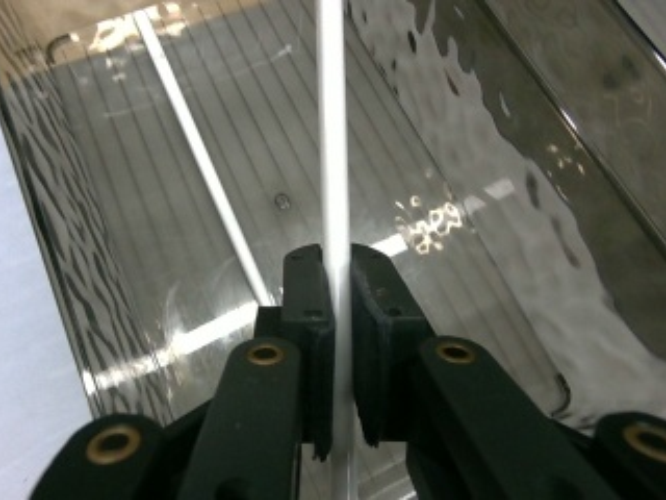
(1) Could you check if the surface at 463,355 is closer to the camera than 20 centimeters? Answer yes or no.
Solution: Yes
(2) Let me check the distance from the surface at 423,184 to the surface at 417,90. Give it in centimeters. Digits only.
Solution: 4.2
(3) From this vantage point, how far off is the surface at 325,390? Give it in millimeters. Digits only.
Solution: 80
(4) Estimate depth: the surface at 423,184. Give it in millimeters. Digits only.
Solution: 212
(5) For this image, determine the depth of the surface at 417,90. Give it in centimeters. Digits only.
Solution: 20.6
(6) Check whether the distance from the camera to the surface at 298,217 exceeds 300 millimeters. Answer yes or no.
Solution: No
